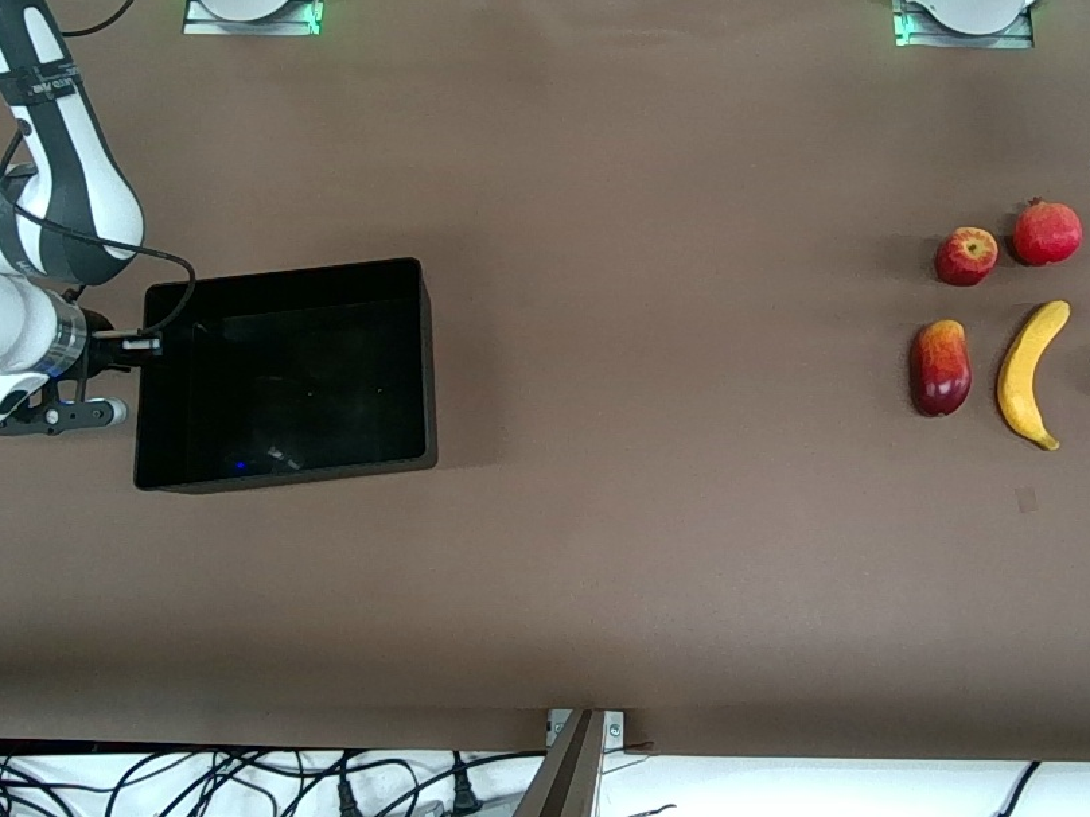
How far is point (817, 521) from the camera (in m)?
1.037
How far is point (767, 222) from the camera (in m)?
1.164
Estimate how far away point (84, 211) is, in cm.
71.7
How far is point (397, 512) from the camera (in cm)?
103.9
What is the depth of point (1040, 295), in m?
1.128
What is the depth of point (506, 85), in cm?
123.2
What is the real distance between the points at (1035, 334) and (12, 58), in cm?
107.8
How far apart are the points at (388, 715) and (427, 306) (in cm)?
48.2
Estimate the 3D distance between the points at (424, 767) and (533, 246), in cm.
62.7
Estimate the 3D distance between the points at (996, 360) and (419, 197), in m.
0.773
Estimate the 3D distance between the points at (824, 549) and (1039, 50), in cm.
78.0
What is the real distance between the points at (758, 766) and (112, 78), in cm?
122.9
